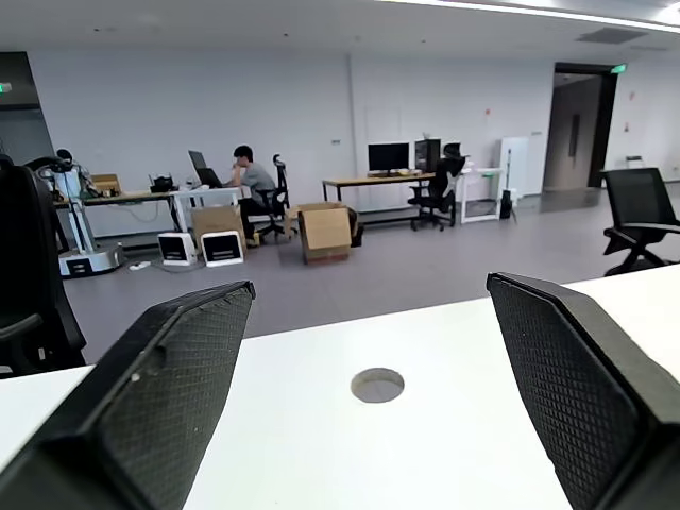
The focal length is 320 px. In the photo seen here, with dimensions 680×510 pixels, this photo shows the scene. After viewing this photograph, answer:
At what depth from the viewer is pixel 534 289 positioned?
2.99 inches

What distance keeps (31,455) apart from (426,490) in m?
0.255

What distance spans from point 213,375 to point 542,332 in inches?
2.98

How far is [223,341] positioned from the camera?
0.082 metres

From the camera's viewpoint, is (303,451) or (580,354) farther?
(303,451)

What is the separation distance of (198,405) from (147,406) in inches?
0.57

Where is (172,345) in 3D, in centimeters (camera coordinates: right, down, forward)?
(-3.5, 1.4, 6.2)

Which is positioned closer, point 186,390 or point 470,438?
point 186,390

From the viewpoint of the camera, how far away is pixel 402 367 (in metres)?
0.366

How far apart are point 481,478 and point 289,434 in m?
0.160

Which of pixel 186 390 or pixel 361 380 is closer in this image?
pixel 186 390

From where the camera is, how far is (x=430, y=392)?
327 millimetres

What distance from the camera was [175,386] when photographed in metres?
0.063

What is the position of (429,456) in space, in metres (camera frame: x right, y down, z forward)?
(0.063, 0.148, 0.260)

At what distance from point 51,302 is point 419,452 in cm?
95.7

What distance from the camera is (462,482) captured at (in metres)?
0.241

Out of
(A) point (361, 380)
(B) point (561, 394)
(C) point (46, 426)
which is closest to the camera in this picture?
(C) point (46, 426)

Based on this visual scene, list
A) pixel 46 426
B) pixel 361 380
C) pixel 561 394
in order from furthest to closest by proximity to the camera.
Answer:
1. pixel 361 380
2. pixel 561 394
3. pixel 46 426

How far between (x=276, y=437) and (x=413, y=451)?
0.119 meters

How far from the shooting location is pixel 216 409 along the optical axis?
77mm

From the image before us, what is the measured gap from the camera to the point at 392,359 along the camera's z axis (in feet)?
1.247

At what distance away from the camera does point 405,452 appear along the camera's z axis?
264 mm

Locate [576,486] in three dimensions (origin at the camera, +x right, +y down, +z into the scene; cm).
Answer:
(4.3, 4.1, 6.1)
